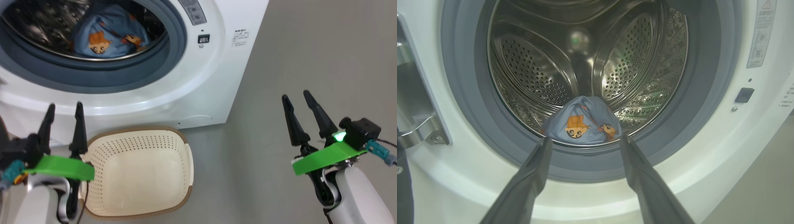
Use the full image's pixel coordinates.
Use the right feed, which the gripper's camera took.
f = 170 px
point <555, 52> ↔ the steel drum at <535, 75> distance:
9 cm.
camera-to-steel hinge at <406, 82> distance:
14 cm.
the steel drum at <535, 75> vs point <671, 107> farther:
The steel drum at <535, 75>.
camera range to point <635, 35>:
47 cm.
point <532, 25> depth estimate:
40 cm.
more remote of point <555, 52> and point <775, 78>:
Point <555, 52>.
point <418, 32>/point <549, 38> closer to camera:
Point <418, 32>.
